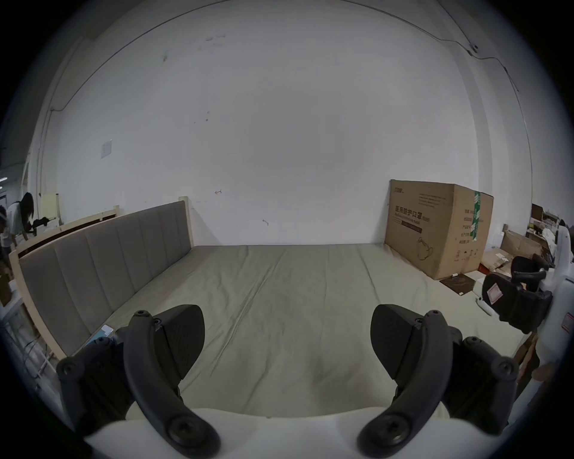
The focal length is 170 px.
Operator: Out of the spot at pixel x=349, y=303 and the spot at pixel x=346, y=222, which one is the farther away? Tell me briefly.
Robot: Probably the spot at pixel x=346, y=222.
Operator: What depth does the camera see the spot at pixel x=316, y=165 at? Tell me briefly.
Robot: About 41.4 inches from the camera.
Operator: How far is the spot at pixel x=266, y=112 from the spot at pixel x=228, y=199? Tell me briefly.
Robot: Approximately 25.6 inches.
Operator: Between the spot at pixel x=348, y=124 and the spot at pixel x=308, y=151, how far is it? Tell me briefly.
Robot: About 14.0 inches apart.
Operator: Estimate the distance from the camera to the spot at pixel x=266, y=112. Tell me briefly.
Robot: Close to 37.3 inches.
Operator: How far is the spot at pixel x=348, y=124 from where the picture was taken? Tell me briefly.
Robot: About 38.0 inches.
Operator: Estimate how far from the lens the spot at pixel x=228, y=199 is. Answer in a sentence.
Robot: It's 43.6 inches away.
